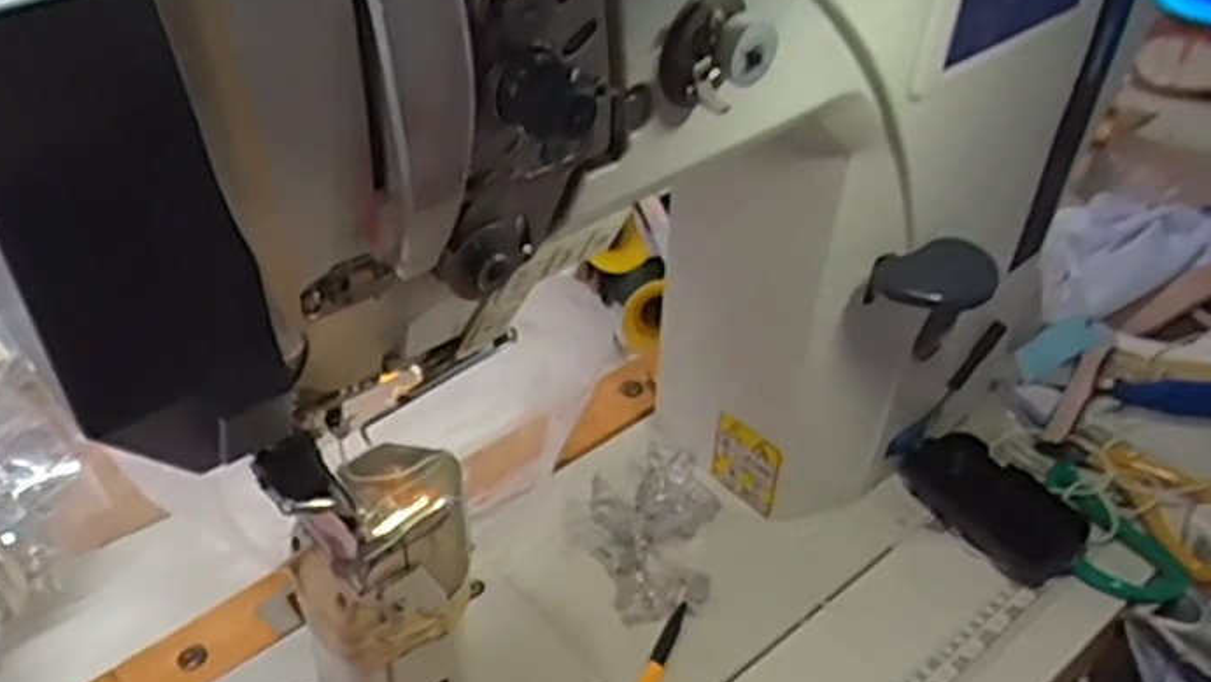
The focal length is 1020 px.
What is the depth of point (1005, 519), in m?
0.618
